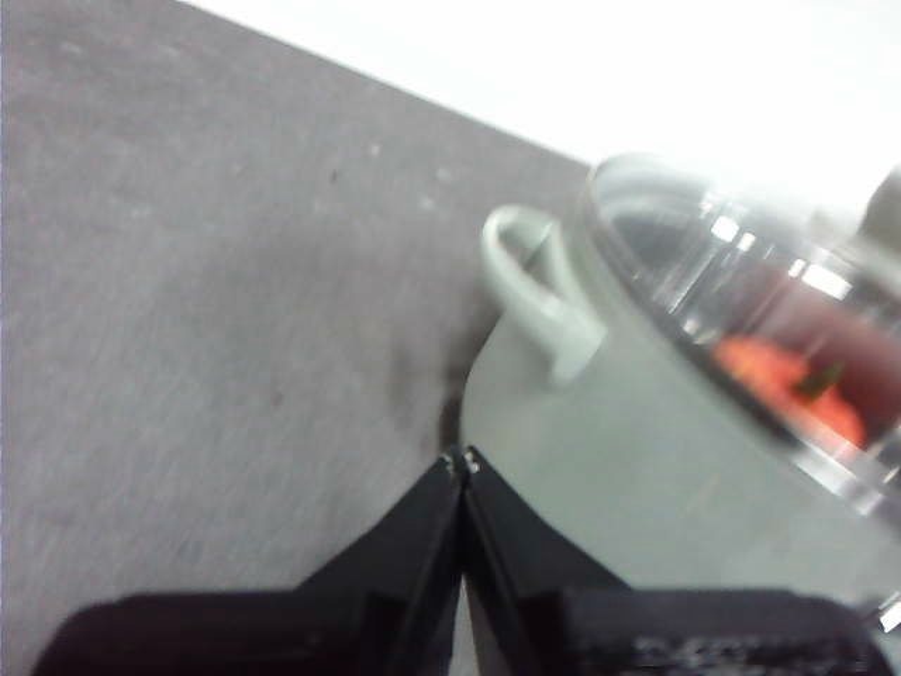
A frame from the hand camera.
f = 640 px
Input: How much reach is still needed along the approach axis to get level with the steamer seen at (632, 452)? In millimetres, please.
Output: Approx. 64 millimetres.
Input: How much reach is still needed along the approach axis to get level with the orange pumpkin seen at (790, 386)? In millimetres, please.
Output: Approx. 160 millimetres.
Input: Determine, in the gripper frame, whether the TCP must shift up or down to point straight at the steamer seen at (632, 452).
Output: Move down.
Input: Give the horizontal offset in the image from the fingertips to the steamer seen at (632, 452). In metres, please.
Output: Looks like 0.055 metres right.
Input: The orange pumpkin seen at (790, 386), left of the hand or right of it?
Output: The answer is right.
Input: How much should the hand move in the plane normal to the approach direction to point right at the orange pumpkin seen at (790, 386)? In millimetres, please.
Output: Go 155 millimetres right and 55 millimetres down.
